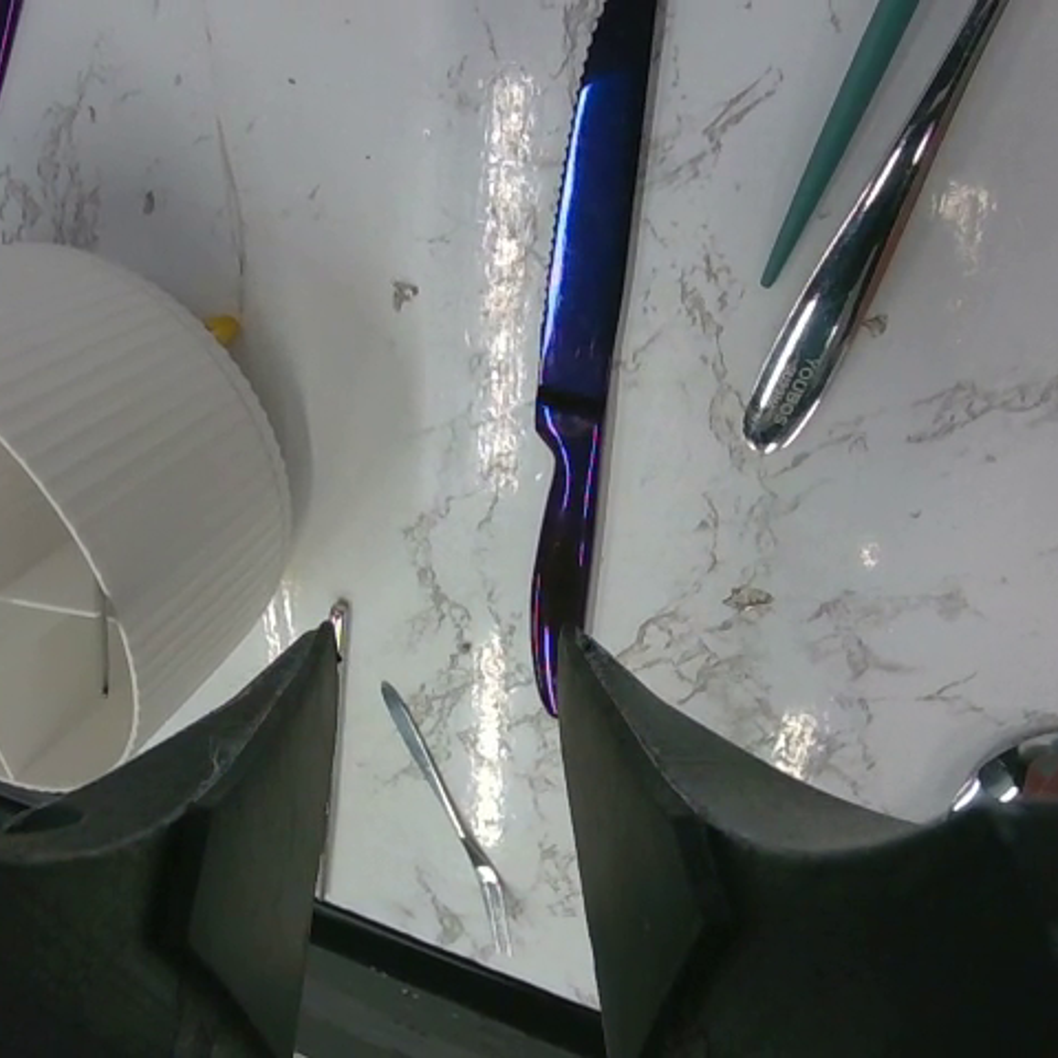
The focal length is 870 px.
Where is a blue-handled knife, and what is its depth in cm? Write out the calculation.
Location: (585, 270)
Opposite edges: (542, 349), (614, 358)
Span in pixels = √((614 - 542)² + (358 - 349)²) = 73 px
Physical span ≈ 1.9 cm
Distance = focal length × physical span / span in pixels = 870 × 1.9 / 73 = 22.6 cm
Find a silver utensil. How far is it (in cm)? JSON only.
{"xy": [492, 891], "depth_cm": 35.6}
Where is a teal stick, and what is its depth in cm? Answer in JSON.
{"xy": [880, 54], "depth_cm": 16.6}
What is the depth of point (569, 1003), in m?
0.382
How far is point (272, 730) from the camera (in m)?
0.099
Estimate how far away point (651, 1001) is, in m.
0.080
